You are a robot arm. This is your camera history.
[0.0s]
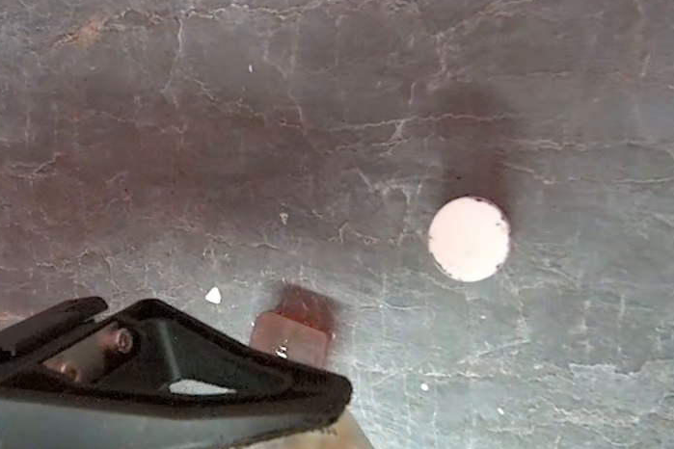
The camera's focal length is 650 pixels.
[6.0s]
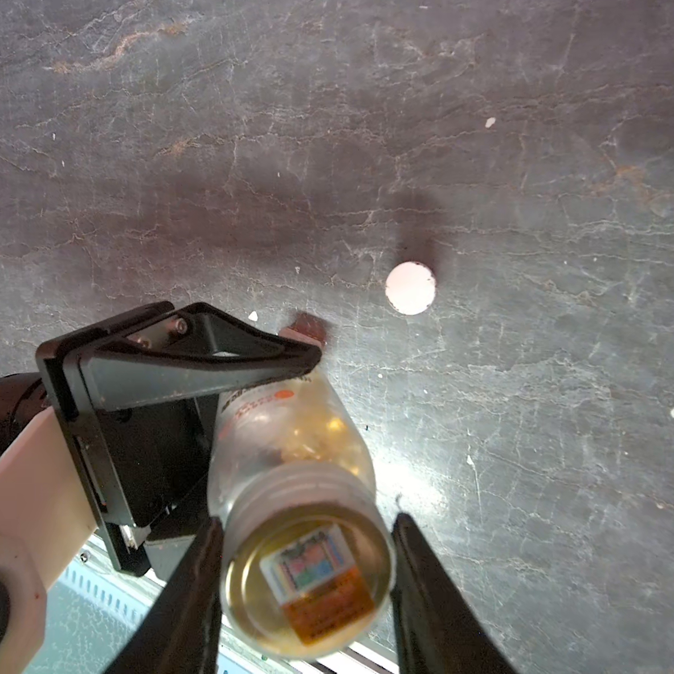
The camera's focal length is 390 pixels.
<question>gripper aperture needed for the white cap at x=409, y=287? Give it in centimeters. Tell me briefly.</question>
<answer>It measures about 3.2 centimetres.</answer>
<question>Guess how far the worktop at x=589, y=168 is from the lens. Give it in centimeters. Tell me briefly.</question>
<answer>The depth is 27.2 centimetres.</answer>
